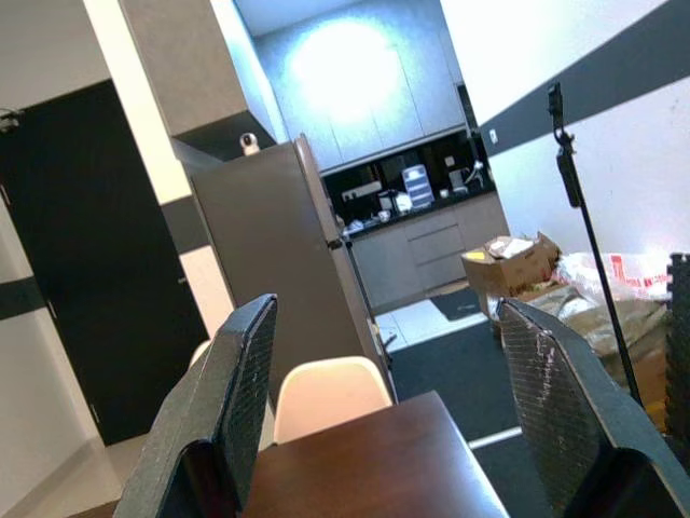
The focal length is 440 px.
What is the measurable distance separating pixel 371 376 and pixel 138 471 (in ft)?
2.40

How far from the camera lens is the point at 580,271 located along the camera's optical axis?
1290mm

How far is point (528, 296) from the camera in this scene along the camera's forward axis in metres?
1.60

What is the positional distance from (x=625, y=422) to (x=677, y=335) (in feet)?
3.73

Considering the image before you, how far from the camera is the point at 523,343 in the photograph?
0.312 ft

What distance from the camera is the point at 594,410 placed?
71 millimetres

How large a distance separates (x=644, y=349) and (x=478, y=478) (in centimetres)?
81.0

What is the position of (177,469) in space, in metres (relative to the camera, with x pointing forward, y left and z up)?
(0.065, 0.025, -0.033)

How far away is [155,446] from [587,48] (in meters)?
1.59

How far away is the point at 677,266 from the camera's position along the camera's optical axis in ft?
3.23

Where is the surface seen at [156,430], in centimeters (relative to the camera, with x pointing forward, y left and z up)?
(7.5, 3.3, -3.1)

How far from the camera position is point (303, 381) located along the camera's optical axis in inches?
31.97

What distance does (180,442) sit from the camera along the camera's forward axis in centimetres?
6.7

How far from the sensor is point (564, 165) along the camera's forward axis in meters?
0.88

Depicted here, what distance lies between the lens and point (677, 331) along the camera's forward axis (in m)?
0.95

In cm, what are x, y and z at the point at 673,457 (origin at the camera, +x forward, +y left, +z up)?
(6.4, -4.9, -3.0)
